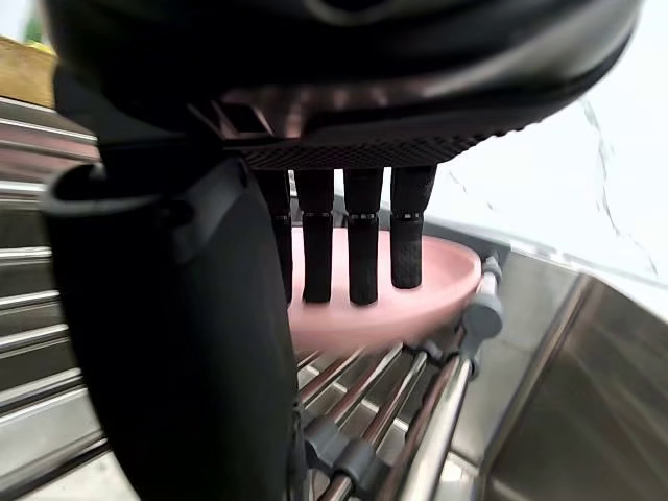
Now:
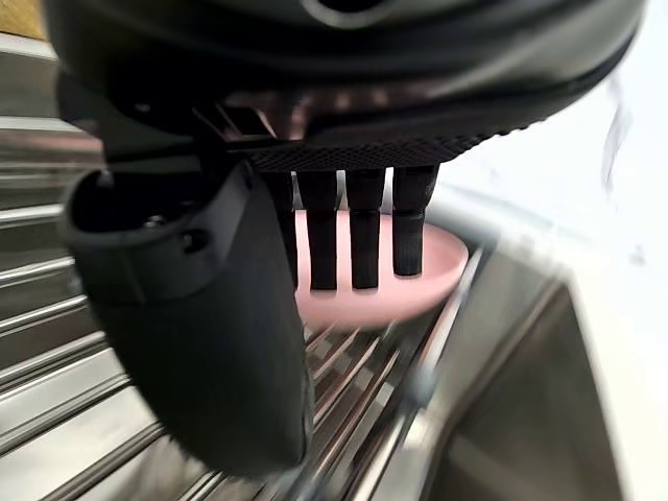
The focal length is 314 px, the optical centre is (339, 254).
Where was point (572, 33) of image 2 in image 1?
on the gripper
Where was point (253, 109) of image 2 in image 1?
on the gripper
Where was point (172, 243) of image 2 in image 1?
on the gripper
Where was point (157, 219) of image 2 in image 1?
on the gripper
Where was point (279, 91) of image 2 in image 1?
on the gripper
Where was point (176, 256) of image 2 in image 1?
on the gripper
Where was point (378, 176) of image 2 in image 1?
on the gripper
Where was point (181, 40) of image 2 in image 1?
on the gripper
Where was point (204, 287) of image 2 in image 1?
on the gripper
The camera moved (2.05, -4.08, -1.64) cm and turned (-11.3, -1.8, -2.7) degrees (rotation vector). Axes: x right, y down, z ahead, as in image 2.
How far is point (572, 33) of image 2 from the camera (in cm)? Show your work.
In image 1: it moves with the camera, so can't triangulate
Depth by eye ≈ 4.2 cm
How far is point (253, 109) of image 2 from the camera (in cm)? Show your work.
In image 1: it moves with the camera, so can't triangulate
Depth by eye ≈ 5.1 cm
